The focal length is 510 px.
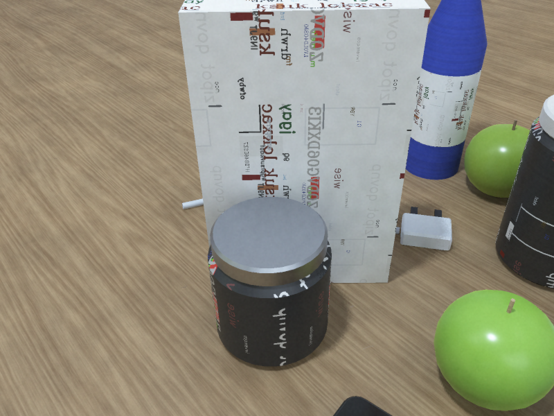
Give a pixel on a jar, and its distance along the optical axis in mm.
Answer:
(270, 280), 310 mm

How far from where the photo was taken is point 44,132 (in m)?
0.644

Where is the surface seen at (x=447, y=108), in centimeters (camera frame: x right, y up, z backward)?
(16.4, 9.6, -49.5)

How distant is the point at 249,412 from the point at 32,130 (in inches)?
19.17

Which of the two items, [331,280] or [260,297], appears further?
[331,280]

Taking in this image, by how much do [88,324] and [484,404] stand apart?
28.6 centimetres

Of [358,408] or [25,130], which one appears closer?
[358,408]

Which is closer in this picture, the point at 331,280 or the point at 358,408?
the point at 358,408

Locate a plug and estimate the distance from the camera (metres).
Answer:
(426, 230), 0.453 metres

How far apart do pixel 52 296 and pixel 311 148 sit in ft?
0.809

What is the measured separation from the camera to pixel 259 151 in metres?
0.350

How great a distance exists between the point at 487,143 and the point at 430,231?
0.355 feet

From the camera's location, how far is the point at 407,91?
0.323 meters

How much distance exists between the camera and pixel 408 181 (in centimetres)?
54.3

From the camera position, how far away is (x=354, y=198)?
0.373 metres

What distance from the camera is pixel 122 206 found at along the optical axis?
51.7 cm

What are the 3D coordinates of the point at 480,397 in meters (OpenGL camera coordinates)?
(0.122, -0.113, -0.307)

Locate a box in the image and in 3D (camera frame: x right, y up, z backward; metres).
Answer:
(308, 112), at (0.020, 0.062, -0.332)

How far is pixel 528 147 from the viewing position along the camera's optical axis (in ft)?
1.265

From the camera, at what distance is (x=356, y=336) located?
0.383 metres
